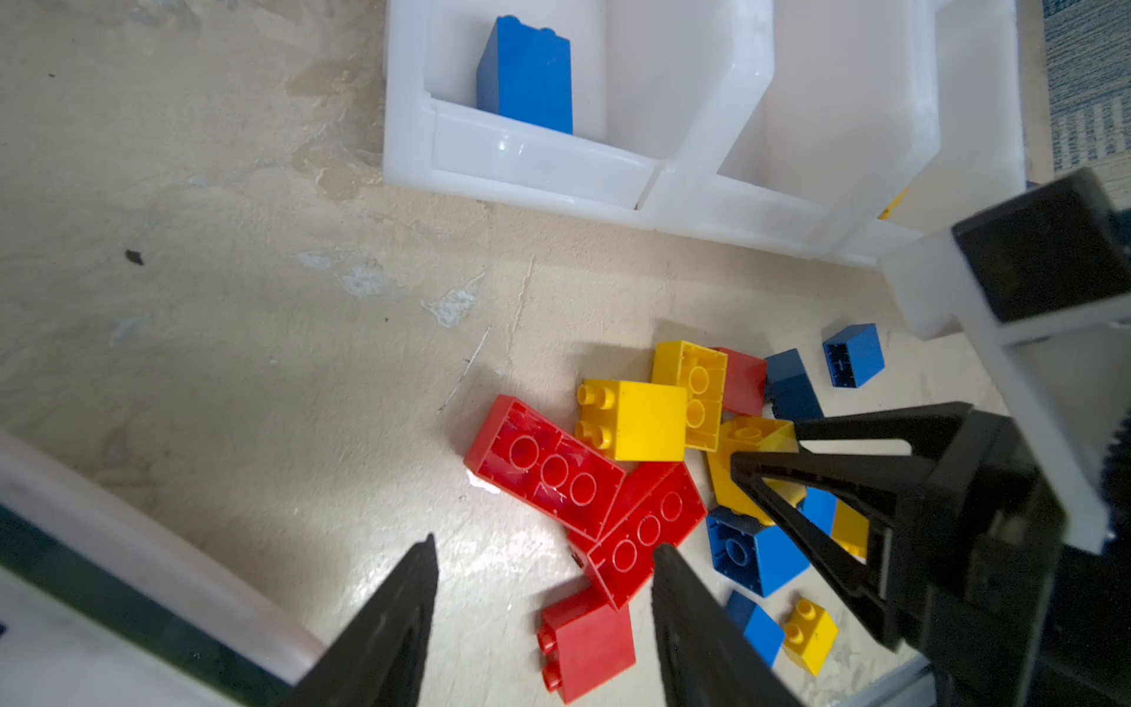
Moving the red lego at column 524, row 455 toward the blue lego at column 854, row 354: is that a move to the left or to the right in this view?
=> right
Which direction, right or left, would a robot push the yellow brick at column 634, row 416 to get it to the blue lego at column 854, row 354?
=> right
Compared with the red lego at column 524, row 455, is the blue lego at column 854, row 354 farther from the camera or closer to it?
=> farther
When the blue lego at column 854, row 354 is moved over to the yellow brick at column 634, row 416, does it end up farther from the camera or closer to it?
=> closer
